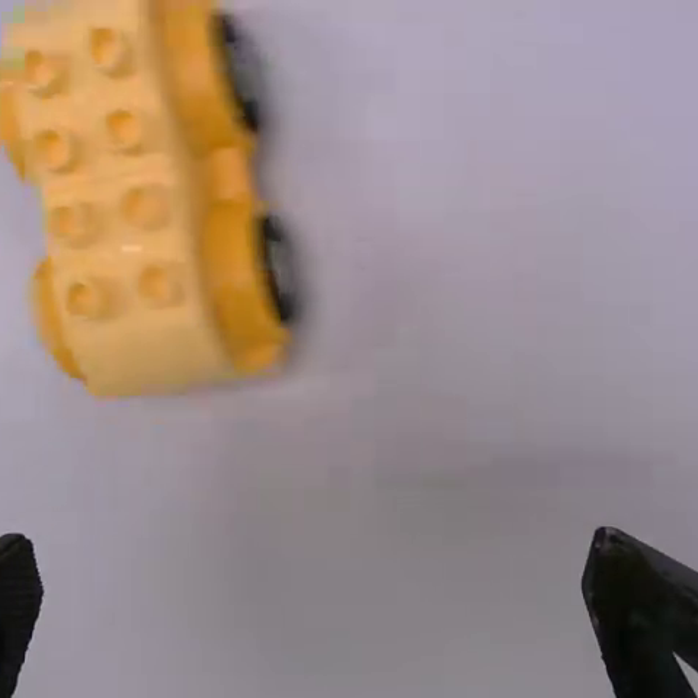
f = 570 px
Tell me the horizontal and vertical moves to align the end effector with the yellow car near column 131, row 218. 3.7 cm left and 4.7 cm up
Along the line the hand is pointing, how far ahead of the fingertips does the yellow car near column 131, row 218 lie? approx. 4.7 cm
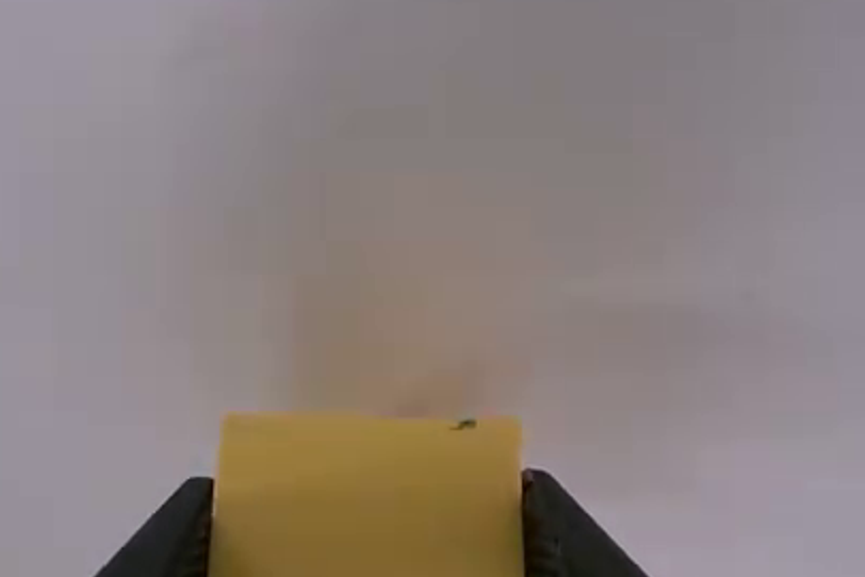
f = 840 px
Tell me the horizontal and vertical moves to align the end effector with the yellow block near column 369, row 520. 0.0 cm right and 0.7 cm up
